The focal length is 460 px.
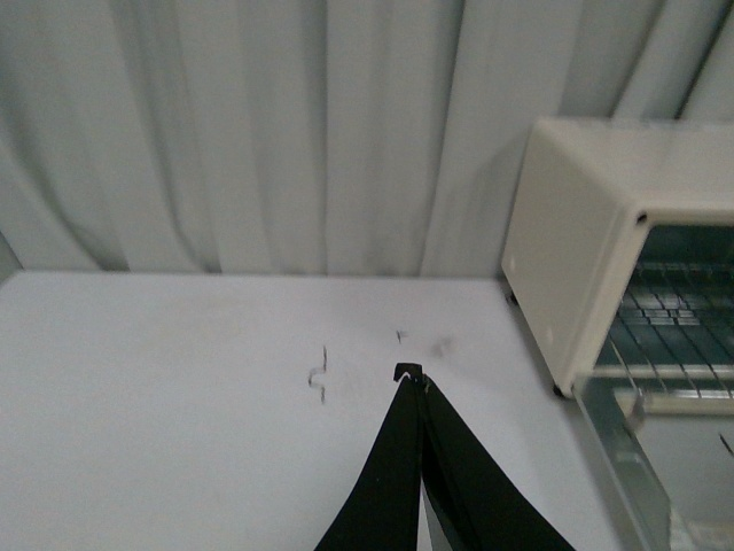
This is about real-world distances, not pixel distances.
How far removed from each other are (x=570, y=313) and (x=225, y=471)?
29.3cm

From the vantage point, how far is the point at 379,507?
0.207 ft

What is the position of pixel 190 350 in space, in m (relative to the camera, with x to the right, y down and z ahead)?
(-0.176, 0.069, 0.458)

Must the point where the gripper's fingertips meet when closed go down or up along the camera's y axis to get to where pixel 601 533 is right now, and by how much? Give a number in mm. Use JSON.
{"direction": "down", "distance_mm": 150}

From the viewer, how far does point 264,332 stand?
1.584ft

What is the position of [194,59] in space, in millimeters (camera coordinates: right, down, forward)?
(-152, -197, 401)

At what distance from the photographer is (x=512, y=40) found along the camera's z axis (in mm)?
393

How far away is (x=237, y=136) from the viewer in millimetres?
444

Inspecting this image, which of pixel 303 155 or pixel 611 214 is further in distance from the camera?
pixel 303 155

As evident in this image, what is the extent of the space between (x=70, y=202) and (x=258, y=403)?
32.2cm

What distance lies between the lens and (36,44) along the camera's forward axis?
0.404m

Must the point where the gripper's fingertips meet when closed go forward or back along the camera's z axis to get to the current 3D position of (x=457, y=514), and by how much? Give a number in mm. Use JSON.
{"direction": "back", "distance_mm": 36}

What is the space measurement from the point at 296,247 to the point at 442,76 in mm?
240

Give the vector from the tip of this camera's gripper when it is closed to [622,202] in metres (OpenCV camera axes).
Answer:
(0.155, -0.072, 0.189)

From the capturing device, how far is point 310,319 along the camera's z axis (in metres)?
0.500

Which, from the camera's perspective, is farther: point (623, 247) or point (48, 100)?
point (48, 100)

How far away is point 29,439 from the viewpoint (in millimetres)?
367

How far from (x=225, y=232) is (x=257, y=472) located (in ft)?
0.891

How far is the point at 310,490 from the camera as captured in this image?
0.335 metres

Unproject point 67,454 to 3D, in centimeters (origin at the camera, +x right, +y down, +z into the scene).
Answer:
(-23.5, 13.5, 35.6)

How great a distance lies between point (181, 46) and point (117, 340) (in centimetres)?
29.1

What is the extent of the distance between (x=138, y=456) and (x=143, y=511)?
1.93 inches

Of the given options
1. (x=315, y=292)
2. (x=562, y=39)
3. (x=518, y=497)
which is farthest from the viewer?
(x=315, y=292)

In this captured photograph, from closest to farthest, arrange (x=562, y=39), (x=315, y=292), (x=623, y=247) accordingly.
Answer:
1. (x=623, y=247)
2. (x=562, y=39)
3. (x=315, y=292)

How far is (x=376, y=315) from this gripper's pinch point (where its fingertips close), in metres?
0.410

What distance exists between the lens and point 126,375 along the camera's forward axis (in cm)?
42.7
